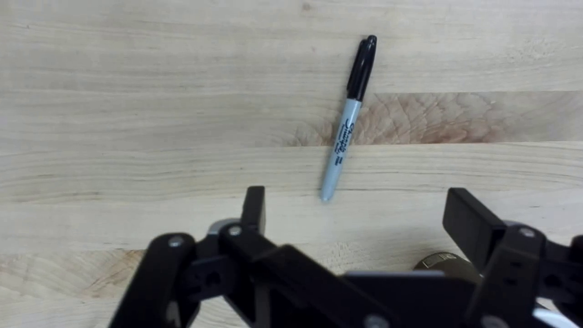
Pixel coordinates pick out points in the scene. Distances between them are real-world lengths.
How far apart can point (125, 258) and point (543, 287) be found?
28.7cm

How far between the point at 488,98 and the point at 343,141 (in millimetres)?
129

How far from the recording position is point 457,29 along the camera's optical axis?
268mm

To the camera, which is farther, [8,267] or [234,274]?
[8,267]

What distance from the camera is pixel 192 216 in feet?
0.924

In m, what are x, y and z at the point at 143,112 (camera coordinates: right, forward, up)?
(-0.119, 0.265, 0.042)

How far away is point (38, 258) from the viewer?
280 mm

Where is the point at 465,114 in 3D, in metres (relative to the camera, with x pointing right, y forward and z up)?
(0.144, 0.281, 0.042)

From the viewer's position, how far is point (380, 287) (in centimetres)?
9.1

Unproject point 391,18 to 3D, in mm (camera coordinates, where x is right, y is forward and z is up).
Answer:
(77, 263, 115)

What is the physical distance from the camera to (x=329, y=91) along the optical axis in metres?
0.270

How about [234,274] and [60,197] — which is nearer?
[234,274]

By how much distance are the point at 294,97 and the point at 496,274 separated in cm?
20.7

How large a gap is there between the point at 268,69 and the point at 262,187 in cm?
14.1

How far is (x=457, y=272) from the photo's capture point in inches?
10.25

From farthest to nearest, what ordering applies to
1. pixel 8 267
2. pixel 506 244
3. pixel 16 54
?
pixel 8 267 > pixel 16 54 > pixel 506 244

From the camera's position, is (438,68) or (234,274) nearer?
(234,274)

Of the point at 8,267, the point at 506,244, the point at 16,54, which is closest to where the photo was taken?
the point at 506,244

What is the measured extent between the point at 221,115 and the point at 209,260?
176 mm

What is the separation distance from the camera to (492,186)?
293 mm

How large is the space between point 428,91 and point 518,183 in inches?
4.61

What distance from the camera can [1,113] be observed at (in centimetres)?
25.8

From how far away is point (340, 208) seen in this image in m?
0.289
